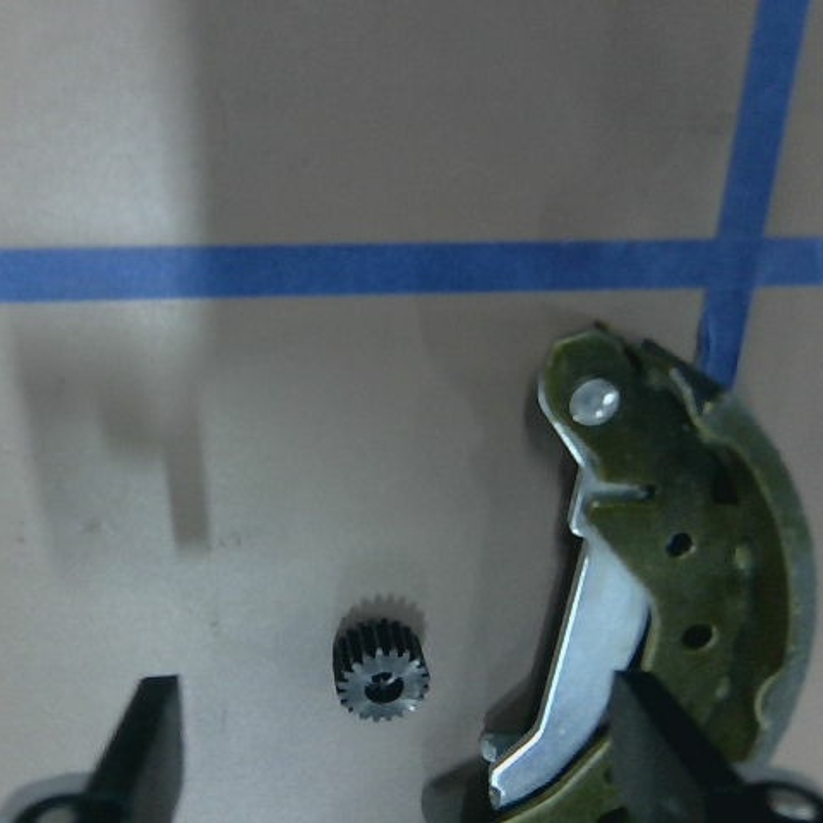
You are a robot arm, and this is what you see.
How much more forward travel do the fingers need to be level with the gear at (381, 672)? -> 0.023 m
